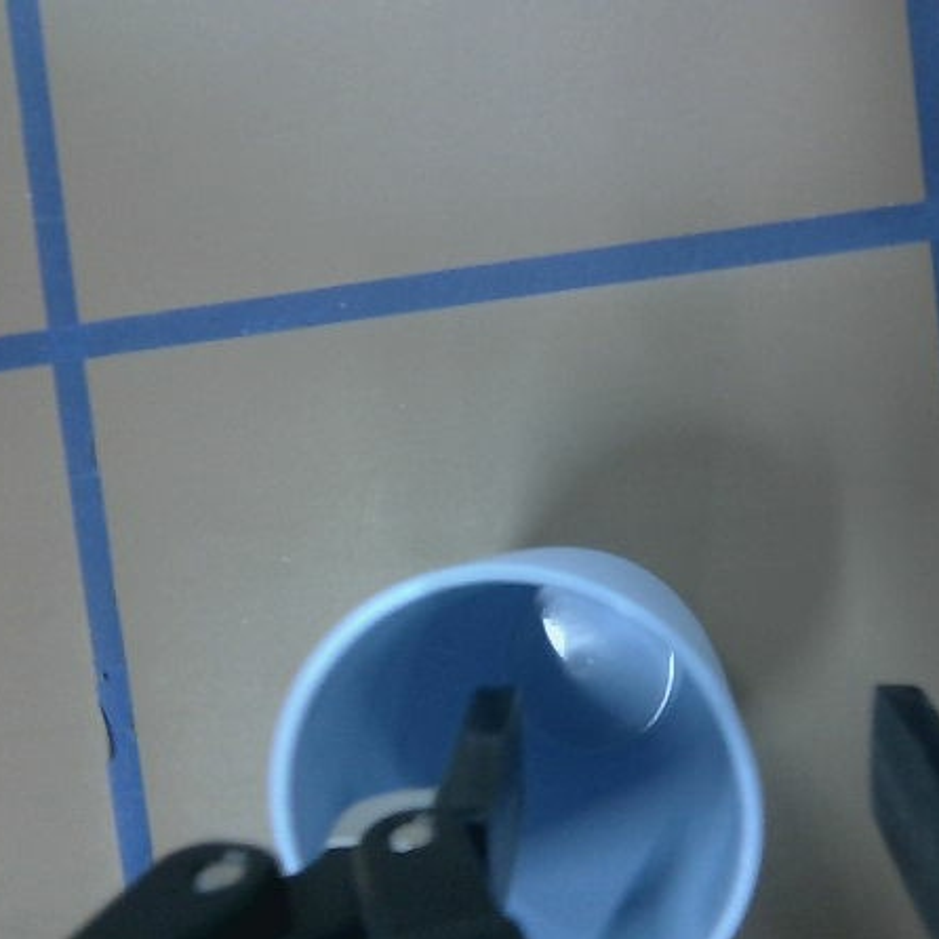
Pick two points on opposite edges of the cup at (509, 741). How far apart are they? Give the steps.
Actual size ≈ 8.8 cm
Edge pixels: (319, 646), (759, 866)
Size in pixels = √((759 − 319)² + (866 − 646)²) = 492 px
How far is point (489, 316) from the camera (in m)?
0.262
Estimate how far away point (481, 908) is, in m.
0.096
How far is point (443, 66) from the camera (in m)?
0.264
